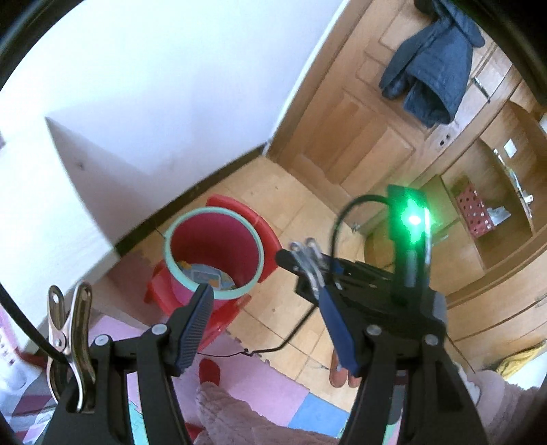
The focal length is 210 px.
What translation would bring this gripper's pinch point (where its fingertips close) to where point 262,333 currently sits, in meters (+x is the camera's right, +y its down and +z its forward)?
(-0.014, 0.426, 0.754)

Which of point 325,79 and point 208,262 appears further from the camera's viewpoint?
point 325,79

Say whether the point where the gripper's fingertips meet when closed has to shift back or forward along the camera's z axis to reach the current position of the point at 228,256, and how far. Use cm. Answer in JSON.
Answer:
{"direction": "forward", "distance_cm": 52.9}

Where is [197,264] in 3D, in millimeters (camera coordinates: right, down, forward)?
(-217, 100, 640)

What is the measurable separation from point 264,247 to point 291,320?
566 mm

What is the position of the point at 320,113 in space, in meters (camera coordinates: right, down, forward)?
(0.339, -0.739, 1.121)

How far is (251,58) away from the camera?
2.004ft

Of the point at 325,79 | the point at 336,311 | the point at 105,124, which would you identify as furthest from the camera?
the point at 325,79

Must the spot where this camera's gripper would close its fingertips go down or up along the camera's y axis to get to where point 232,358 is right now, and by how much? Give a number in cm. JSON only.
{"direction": "down", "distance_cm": 50.3}

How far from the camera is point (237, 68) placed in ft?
2.001

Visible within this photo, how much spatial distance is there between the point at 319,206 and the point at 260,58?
3.501 feet

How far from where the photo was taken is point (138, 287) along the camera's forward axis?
2.576 feet

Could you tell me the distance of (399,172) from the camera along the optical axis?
3.380 ft

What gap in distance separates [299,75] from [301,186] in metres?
0.801

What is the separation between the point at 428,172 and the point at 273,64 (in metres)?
1.017

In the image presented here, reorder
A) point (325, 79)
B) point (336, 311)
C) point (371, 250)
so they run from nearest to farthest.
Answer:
point (336, 311)
point (325, 79)
point (371, 250)

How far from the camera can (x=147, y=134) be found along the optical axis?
52.7 cm

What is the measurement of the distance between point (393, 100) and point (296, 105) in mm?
618

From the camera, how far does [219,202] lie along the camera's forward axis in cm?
58.5

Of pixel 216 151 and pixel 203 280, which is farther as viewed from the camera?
pixel 216 151

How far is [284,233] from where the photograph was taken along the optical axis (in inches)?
48.58

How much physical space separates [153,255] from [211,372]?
58.3cm

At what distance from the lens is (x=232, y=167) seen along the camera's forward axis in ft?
4.159

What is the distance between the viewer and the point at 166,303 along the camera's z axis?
571 millimetres

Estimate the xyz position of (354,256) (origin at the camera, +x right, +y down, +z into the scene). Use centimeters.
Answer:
(60.9, 16.1, 135.1)

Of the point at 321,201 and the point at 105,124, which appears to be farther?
the point at 321,201

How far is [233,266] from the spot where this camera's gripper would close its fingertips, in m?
0.544
